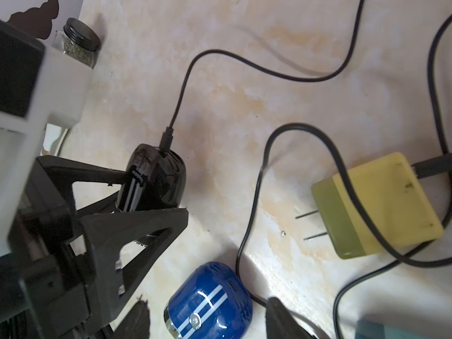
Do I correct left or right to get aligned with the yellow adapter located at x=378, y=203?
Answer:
Right.
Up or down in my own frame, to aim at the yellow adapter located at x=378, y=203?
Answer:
Up.
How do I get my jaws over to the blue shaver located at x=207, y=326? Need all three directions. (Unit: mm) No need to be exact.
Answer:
0 millimeters to the left, 73 millimeters down, 43 millimeters forward.
